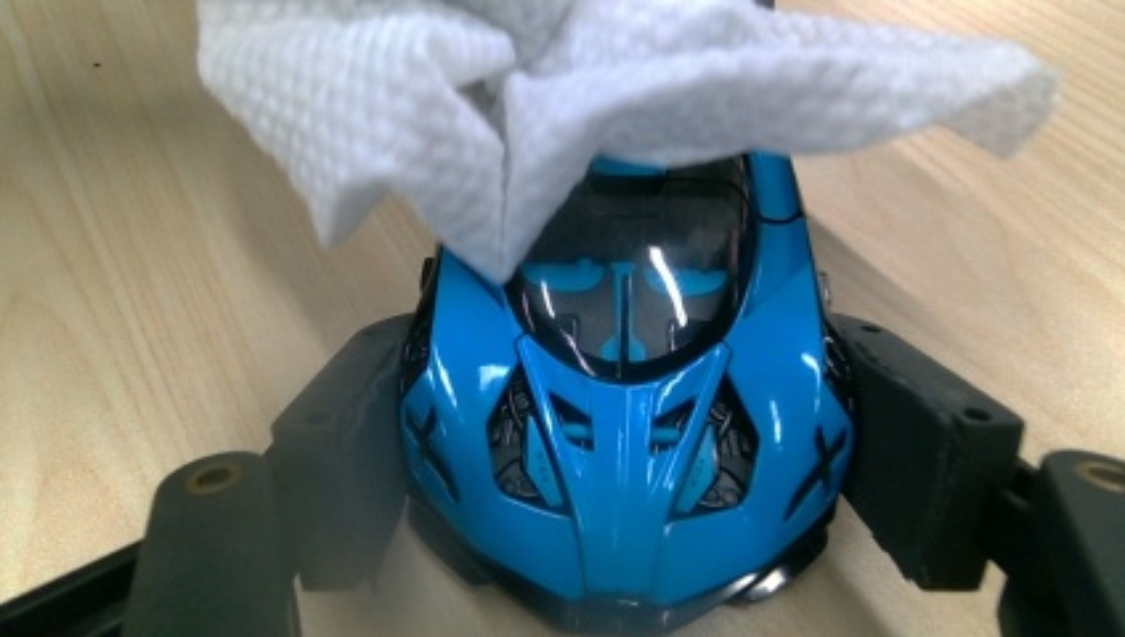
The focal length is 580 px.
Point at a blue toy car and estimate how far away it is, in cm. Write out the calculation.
Pixel: (627, 425)
Opposite edges: (403, 424), (839, 368)
Apparent span = √((839 - 403)² + (424 - 368)²) = 440 px
Actual span ≈ 5.7 cm
Distance from the camera = focal length × actual span / apparent span = 580 × 5.7 / 440 = 7.5 cm
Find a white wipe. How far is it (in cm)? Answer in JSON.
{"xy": [452, 104], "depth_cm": 7.6}
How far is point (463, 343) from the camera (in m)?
0.08
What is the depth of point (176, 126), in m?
0.15
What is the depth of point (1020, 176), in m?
0.14
